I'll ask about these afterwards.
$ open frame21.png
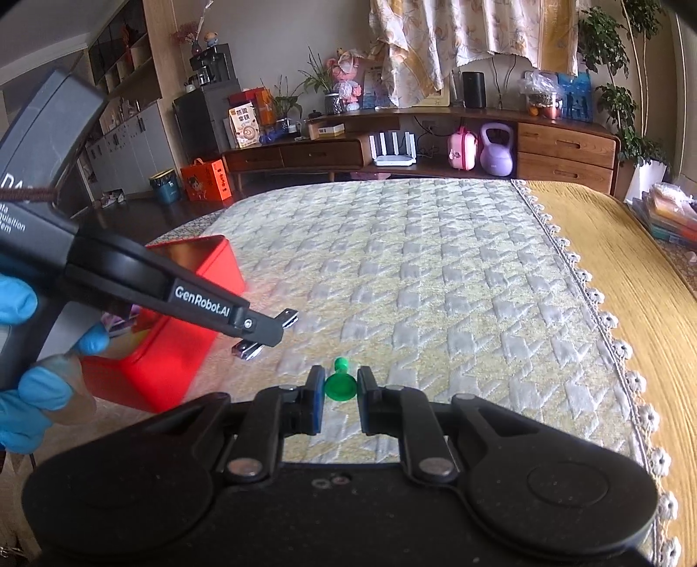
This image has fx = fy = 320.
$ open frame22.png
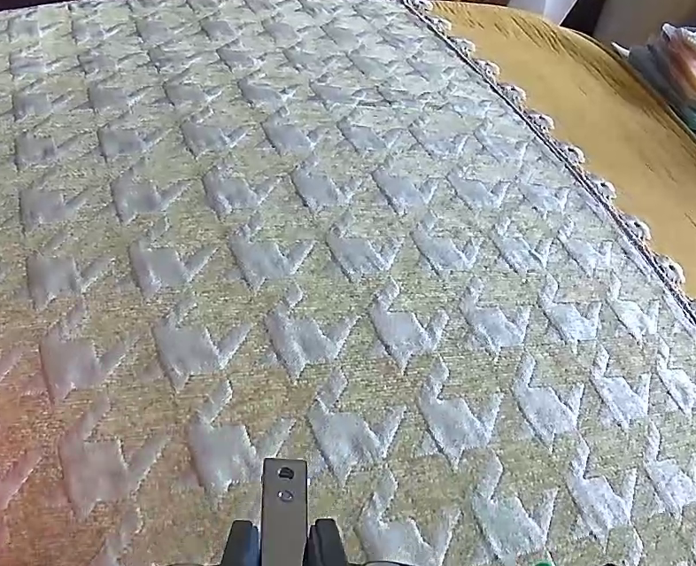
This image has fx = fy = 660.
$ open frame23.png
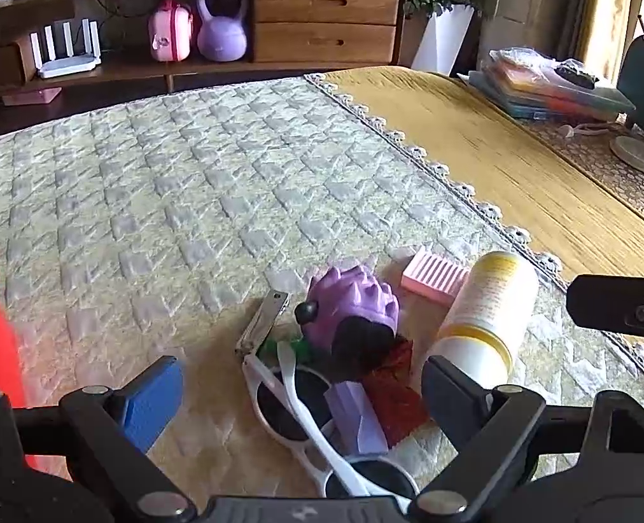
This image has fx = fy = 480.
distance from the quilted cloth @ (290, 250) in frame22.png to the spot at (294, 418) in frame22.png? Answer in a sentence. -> The straight-line distance between the quilted cloth @ (290, 250) in frame22.png and the spot at (294, 418) in frame22.png is 8.6 centimetres.
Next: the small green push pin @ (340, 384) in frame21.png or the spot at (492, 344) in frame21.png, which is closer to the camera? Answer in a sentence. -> Of the small green push pin @ (340, 384) in frame21.png and the spot at (492, 344) in frame21.png, nearest the camera position is the small green push pin @ (340, 384) in frame21.png.
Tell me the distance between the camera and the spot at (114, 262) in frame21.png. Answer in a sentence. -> The scene depth at the spot at (114, 262) in frame21.png is 8.6 centimetres.
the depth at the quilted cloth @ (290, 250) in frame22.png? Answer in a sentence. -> The quilted cloth @ (290, 250) in frame22.png has a depth from the camera of 28.9 centimetres.
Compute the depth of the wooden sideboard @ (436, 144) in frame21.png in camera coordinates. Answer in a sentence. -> Judging by eye, the wooden sideboard @ (436, 144) in frame21.png is 170.6 centimetres from the camera.
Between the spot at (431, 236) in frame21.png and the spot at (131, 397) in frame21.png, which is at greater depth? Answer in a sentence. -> Between the spot at (131, 397) in frame21.png and the spot at (431, 236) in frame21.png, the one that lies farther from the camera is the spot at (431, 236) in frame21.png.
